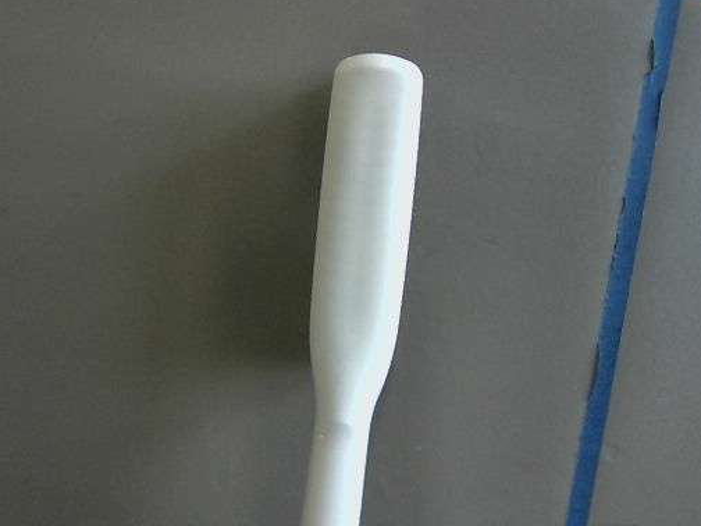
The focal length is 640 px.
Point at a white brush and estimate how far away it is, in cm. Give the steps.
Position in the image: (366, 198)
Opposite edges: (314, 287), (401, 295)
Span in the image = √((401 - 314)² + (295 - 287)²) = 87 px
Real span ≈ 3.7 cm
Distance = focal length · real span / span in the image = 640 · 3.7 / 87 = 27.2 cm
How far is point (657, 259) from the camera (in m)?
0.30
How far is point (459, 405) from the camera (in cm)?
30.9
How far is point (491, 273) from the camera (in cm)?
30.7
